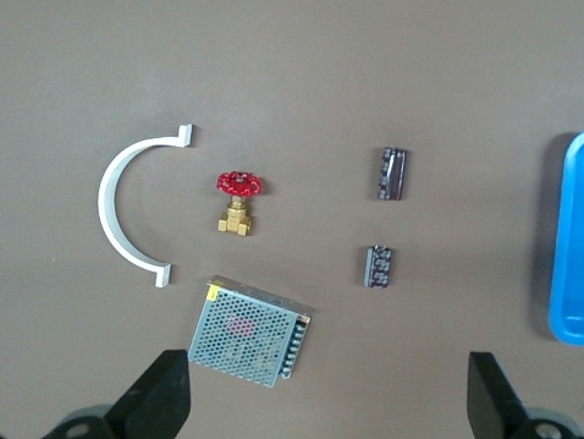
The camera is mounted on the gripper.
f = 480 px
Input: Given the gripper's current pointing direction, how far ahead of the fingertips is the red valve located at (238, 184)? Give it in centimeters. Just the number.
Output: 39.4
Input: Say whether I should move up or down, in my camera's view, to point at the red valve located at (238, 184).
Output: up
Input: Determine the left-right offset of the red valve located at (238, 184) from the fingertips. Give it in centimeters.
Output: 13.0 left
